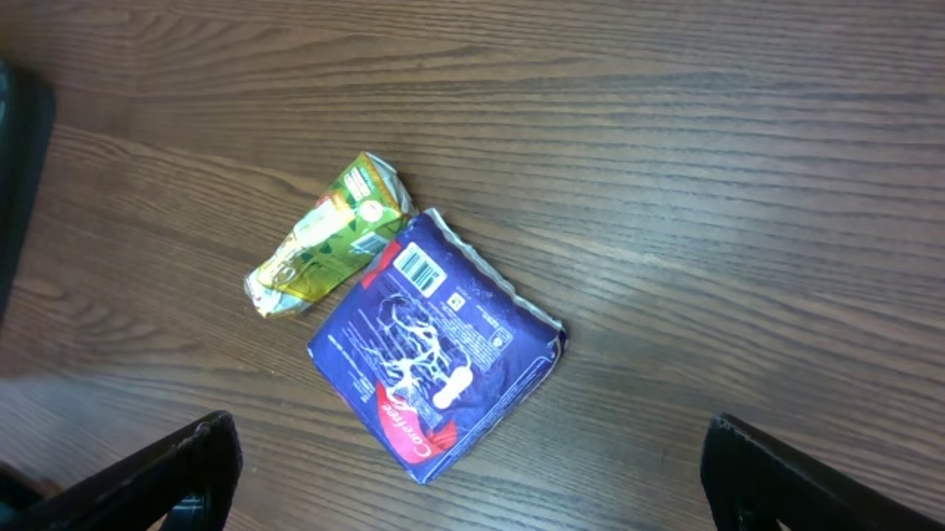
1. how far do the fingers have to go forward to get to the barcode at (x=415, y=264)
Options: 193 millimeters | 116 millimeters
193 millimeters
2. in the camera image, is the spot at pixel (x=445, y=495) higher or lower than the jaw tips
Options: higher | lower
lower
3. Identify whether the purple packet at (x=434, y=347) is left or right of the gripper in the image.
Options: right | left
left
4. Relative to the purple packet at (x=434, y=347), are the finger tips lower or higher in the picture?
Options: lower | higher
lower
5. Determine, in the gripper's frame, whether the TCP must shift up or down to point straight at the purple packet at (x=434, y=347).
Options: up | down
down
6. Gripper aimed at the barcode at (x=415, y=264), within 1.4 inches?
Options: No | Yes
No
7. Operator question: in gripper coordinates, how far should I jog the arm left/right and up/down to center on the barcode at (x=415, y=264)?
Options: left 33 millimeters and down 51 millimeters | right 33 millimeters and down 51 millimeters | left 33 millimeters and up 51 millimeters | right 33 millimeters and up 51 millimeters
left 33 millimeters and down 51 millimeters
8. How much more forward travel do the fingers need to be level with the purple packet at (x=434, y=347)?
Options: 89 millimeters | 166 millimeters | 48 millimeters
166 millimeters
